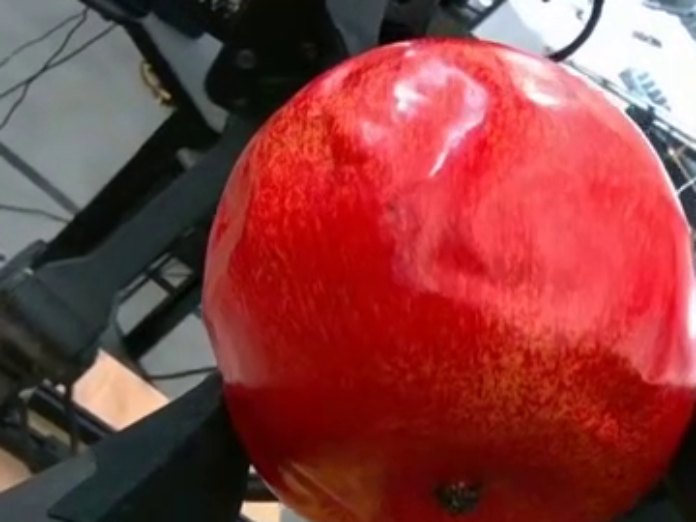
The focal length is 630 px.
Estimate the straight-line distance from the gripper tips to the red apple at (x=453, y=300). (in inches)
Estimated at 1.6 in.
